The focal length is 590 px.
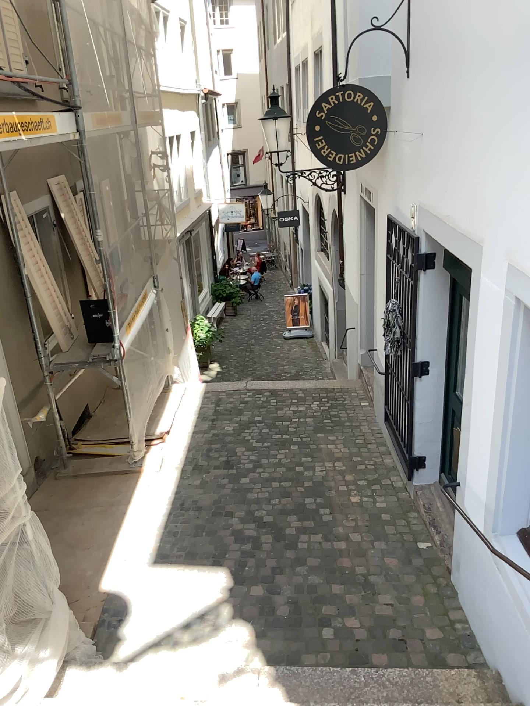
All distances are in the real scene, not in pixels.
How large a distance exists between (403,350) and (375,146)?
162 cm

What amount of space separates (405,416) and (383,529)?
97cm

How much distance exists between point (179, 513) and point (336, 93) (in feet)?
11.7

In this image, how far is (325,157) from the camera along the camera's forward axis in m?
4.46

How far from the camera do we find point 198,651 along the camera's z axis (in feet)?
10.9

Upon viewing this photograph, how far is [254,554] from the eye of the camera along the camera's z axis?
4320 mm

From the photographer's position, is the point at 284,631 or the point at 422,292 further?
the point at 422,292

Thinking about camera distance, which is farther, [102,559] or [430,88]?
[102,559]

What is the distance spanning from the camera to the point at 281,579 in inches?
158

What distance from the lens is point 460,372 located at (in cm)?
444

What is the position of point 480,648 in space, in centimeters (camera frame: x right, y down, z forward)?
(120, 166, 328)

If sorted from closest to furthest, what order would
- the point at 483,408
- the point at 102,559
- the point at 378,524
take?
1. the point at 483,408
2. the point at 102,559
3. the point at 378,524

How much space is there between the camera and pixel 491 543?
3.00 metres

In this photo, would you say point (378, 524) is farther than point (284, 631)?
Yes

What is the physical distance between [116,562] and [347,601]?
1726 millimetres

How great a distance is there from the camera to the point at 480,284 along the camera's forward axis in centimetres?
291

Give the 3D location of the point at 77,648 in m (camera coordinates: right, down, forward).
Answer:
(-1.07, 1.69, 3.33)

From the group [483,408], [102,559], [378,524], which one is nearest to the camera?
[483,408]

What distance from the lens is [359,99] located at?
431cm

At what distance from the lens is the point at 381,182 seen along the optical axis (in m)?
5.00

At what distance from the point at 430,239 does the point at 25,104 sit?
9.39 feet

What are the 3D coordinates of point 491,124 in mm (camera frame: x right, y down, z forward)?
(995, -1003, 2590)

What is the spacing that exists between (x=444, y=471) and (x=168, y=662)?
8.60 ft
